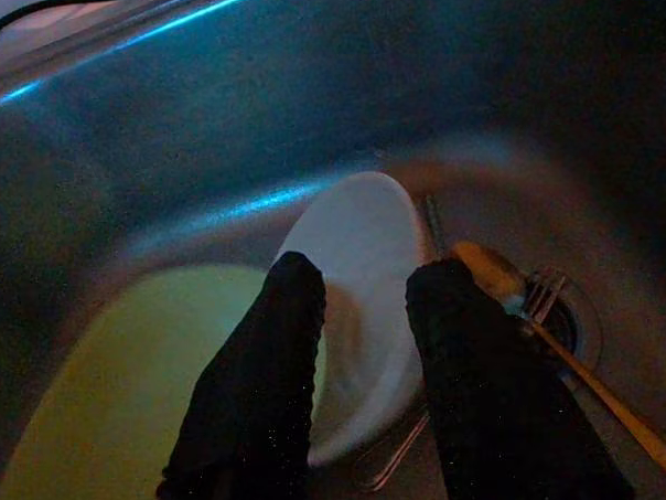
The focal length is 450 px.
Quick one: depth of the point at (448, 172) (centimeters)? About 33.0 cm
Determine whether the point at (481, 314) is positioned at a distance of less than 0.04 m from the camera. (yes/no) No
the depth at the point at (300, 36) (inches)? About 11.1 in
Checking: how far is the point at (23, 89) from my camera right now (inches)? About 11.5 in
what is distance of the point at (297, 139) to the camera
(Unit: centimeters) About 33.5 cm
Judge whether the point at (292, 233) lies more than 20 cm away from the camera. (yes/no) Yes
